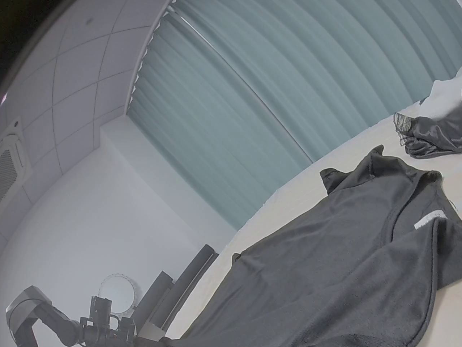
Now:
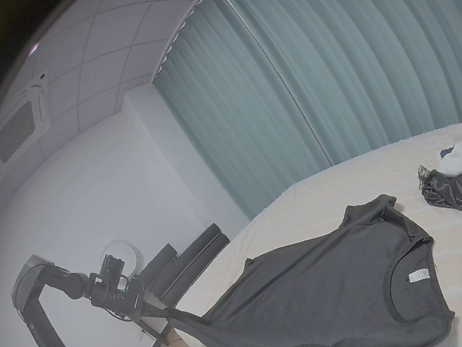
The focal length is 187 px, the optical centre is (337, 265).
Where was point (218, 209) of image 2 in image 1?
[208, 229]
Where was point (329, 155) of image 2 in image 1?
[309, 153]
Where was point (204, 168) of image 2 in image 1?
[188, 190]
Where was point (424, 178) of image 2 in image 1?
[404, 131]
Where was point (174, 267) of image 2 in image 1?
[172, 294]
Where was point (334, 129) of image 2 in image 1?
[310, 125]
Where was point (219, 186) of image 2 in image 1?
[206, 205]
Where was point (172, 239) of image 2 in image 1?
[166, 266]
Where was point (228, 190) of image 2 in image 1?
[216, 208]
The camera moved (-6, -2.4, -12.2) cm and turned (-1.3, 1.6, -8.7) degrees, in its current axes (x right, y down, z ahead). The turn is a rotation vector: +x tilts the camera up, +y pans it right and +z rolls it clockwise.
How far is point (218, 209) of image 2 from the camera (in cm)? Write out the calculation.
In image 1: (208, 229)
Lens distortion: too large to triangulate
Depth ≈ 227.6 cm
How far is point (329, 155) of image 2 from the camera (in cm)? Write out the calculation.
In image 1: (309, 153)
Lens distortion: too large to triangulate
Depth ≈ 161.5 cm
